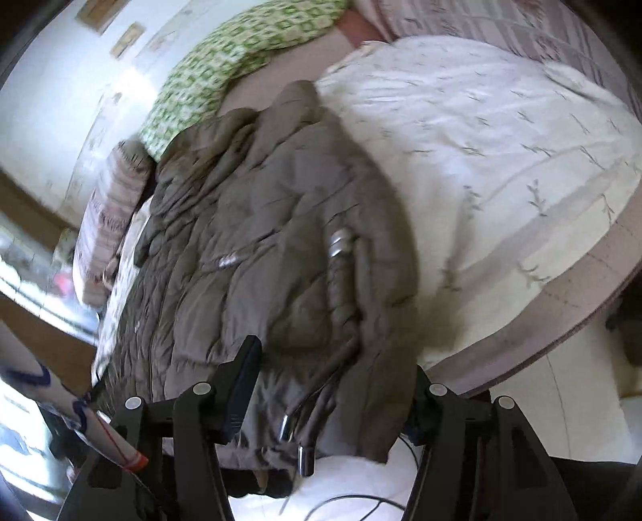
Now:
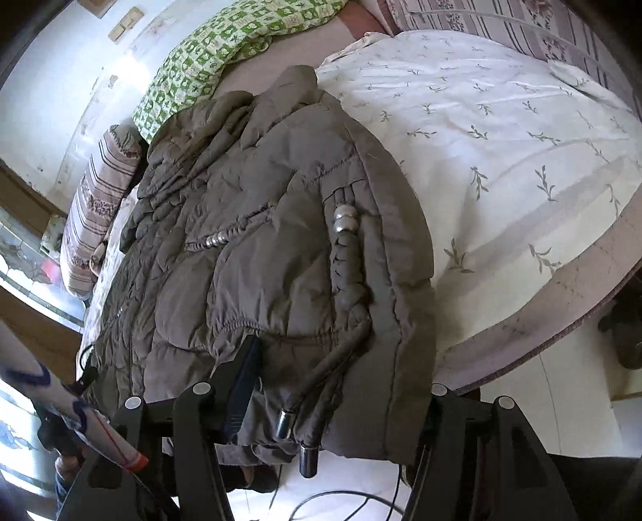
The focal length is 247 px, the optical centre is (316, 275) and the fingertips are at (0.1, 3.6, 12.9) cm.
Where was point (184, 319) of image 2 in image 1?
[201, 336]
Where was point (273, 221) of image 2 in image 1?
[280, 244]
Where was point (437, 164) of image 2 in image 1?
[434, 184]
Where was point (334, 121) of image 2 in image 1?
[333, 144]
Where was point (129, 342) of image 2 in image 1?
[148, 356]
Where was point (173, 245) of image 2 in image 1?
[187, 264]
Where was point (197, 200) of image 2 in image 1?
[208, 220]
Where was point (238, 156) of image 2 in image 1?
[245, 176]
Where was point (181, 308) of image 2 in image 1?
[198, 325]
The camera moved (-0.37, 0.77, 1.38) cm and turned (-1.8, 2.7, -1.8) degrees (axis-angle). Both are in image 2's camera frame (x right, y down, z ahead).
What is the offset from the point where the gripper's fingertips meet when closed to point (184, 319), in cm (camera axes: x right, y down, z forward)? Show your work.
Match in image 1: (201, 336)
Lens distortion: too large to triangulate
Estimated depth ≈ 14.5 cm
Right of the camera ≈ -8.8 cm
Down from the camera ≈ 2.9 cm
Offset = (right, down, depth) - fingertips = (-8.8, 2.9, 14.5) - (0.1, 3.6, 12.9) = (-8.9, -0.7, 1.6) cm
If I closed now, would that point be between the fingertips? no
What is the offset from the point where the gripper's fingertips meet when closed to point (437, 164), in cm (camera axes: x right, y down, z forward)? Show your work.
Match in image 1: (434, 184)
Lens distortion: too large to triangulate
Estimated depth ≈ 13.7 cm
Right of the camera ≈ 8.0 cm
Down from the camera ≈ -7.3 cm
Offset = (right, down, depth) - fingertips = (8.0, -7.3, 13.7) - (0.1, 3.6, 12.9) = (7.9, -10.9, 0.8) cm
If I closed now, would that point be between the fingertips? no
